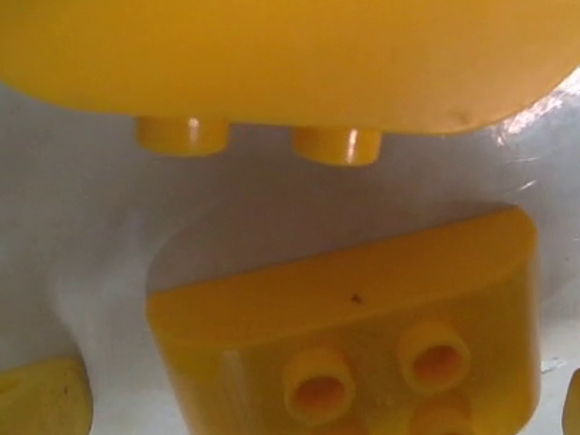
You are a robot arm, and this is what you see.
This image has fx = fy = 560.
- In the gripper's camera frame: up or down to point at the small yellow brick?
- up
